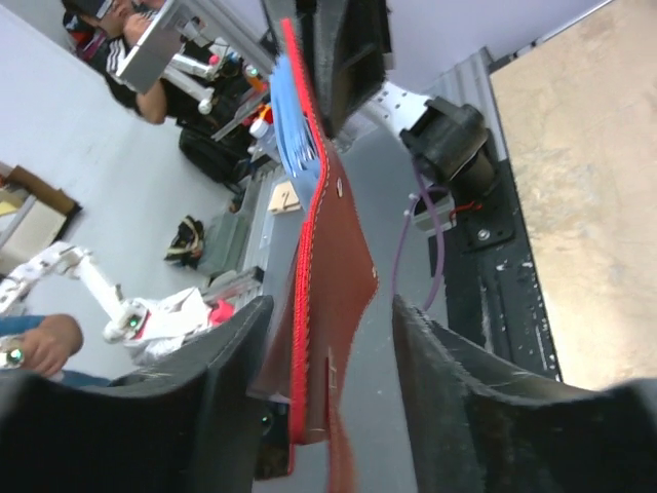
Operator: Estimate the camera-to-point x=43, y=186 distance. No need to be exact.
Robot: approx. 2.10 m
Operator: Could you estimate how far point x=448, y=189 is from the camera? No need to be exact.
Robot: approx. 0.56 m
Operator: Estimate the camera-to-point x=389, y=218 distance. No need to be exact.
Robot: approx. 0.65 m
